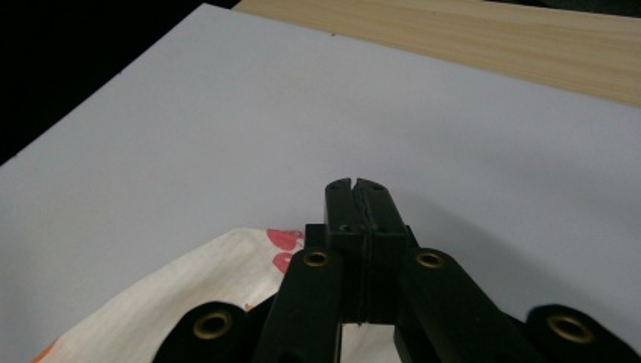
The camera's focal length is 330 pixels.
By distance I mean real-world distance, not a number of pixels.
The straight-line distance between the spot at pixel [498, 203] and the spot at pixel [173, 201] is 19.0 cm.
From the lens, the spot at pixel [410, 152] is about 17.9 cm away.
The estimated depth of the spot at pixel [173, 201] from the camera is 21.5 cm.
